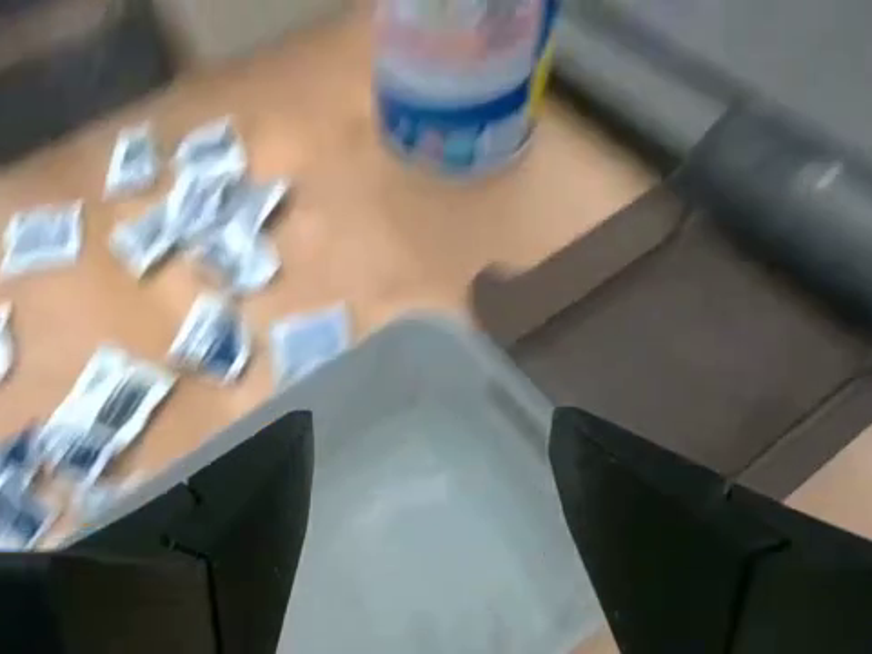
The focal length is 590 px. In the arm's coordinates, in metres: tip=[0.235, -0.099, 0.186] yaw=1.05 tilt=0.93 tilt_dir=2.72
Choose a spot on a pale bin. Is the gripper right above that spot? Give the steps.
Pale bin: pixel (406, 473)
Where the gripper would land: (451, 592)
Offset right in the picture ≈ -0.019 m
Offset up in the picture ≈ 0.056 m
Picture right, in the arm's axes = (cos(yaw), sin(yaw)) = (cos(1.05), sin(1.05)) = (0.498, 0.867)
Picture up, in the arm's axes = (-sin(yaw), cos(yaw)) = (-0.867, 0.498)
Move = offset right * picture right + offset up * picture up = -0.019 * (0.498, 0.867) + 0.056 * (-0.867, 0.498) = (-0.058, 0.011) m
Target = tip + move = (0.235, -0.099) + (-0.058, 0.011) = (0.177, -0.088) m
Distance to move = sqrt((-0.058)^2 + 0.011^2) = 0.059 m
Lined up (within 0.02 m)? 0.059 >= 0.02, so no
